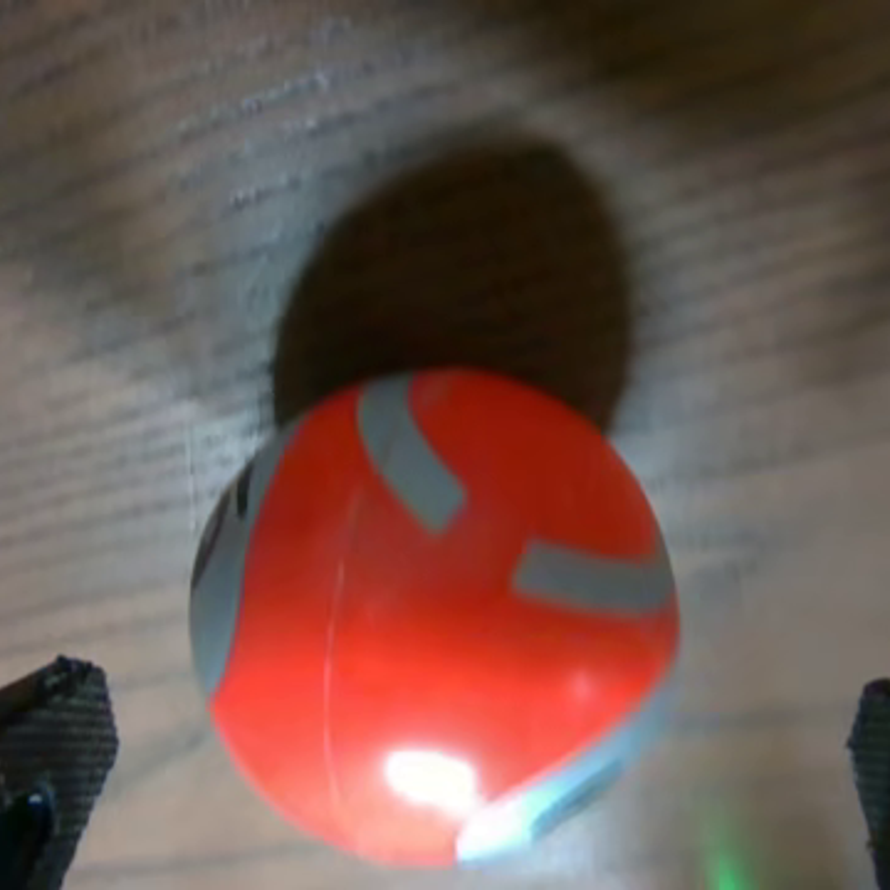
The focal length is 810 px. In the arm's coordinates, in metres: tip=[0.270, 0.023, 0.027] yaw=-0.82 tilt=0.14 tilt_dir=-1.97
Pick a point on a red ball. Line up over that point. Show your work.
Red ball: pixel (436, 619)
Going straight down, the gripper lands at: (473, 736)
Offset right in the picture ≈ -0.004 m
Offset up in the picture ≈ 0.023 m
Picture right, in the arm's axes = (cos(yaw), sin(yaw)) = (cos(-0.82), sin(-0.82)) = (0.682, -0.731)
Picture up, in the arm's axes = (-sin(yaw), cos(yaw)) = (0.731, 0.682)
Move = offset right * picture right + offset up * picture up = -0.004 * (0.682, -0.731) + 0.023 * (0.731, 0.682) = (0.014, 0.019) m
Target = tip + move = (0.270, 0.023) + (0.014, 0.019) = (0.284, 0.042) m
Length of the move = sqrt(0.014^2 + 0.019^2) = 0.024 m
Lined up before moving (within 0.02 m)? 0.024 >= 0.02, so no
